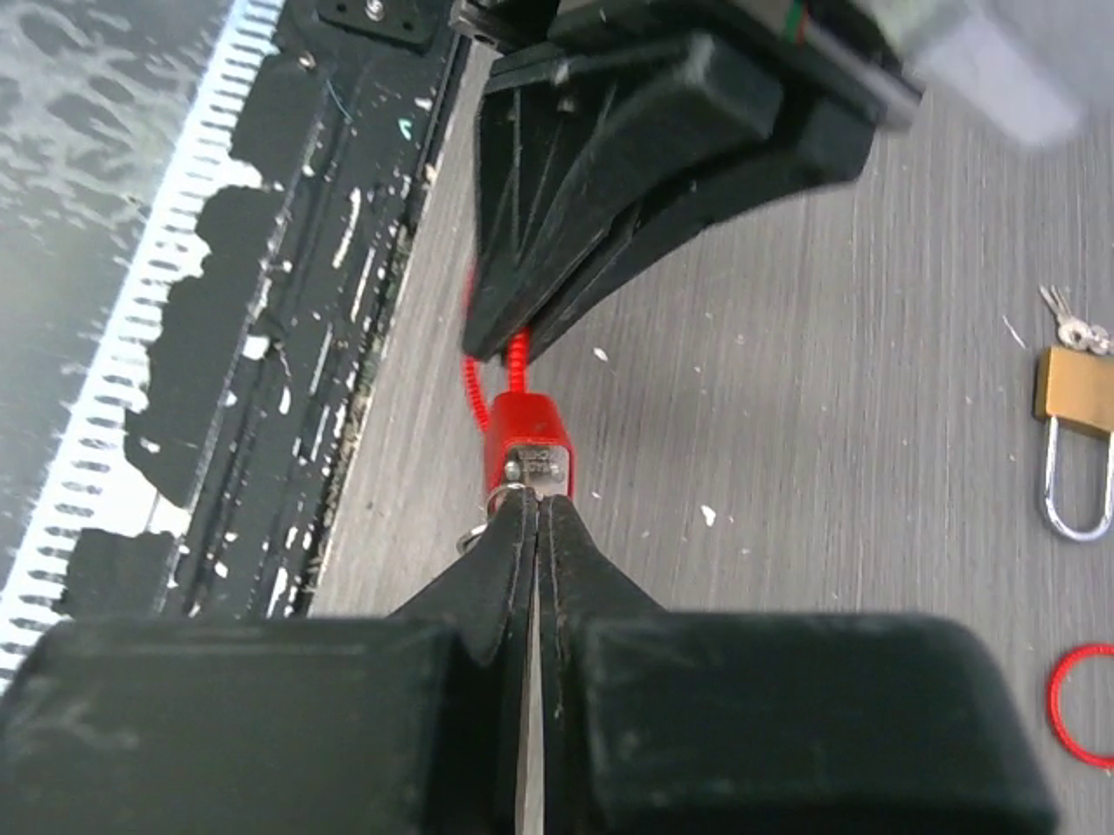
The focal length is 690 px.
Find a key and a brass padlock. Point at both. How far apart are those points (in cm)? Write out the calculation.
Key: pixel (1073, 331), depth: about 42.8 cm
Brass padlock: pixel (1073, 381), depth: about 40.5 cm
Offset across the image: about 3.8 cm
Depth offset = 42.8 - 40.5 = 2.3 cm
Distance = sqrt(offset across the image^2 + depth offset^2) = sqrt(3.8^2 + 2.3^2) = 4.4 cm
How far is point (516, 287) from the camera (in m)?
0.191
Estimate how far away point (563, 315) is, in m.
0.198
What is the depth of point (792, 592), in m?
0.365
